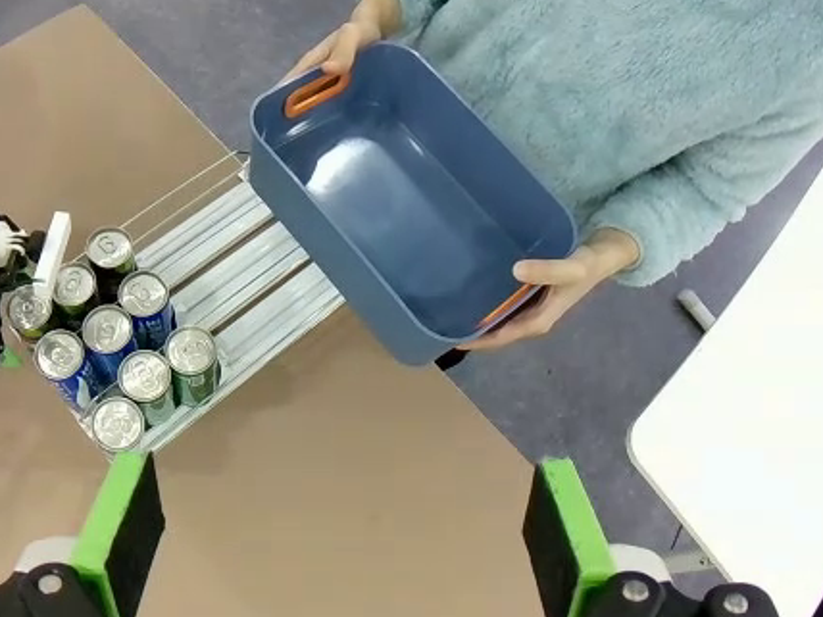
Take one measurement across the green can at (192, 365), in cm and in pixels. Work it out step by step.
Real size ≈ 4.8 cm
Edge pixels: (171, 371), (218, 359)
Size in pixels = √((218 - 171)² + (371 - 359)²) = 49 px
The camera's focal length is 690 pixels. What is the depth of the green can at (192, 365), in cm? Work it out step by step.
Depth = focal length × real size / size in pixels = 690 × 4.8 / 49 = 67.6 cm
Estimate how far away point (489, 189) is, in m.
0.691
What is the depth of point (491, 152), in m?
0.662
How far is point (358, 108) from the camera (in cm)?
72.8
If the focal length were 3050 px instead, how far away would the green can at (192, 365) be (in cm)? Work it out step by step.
Depth = focal length × real size / size in pixels = 3050 × 4.8 / 49 = 298.8 cm
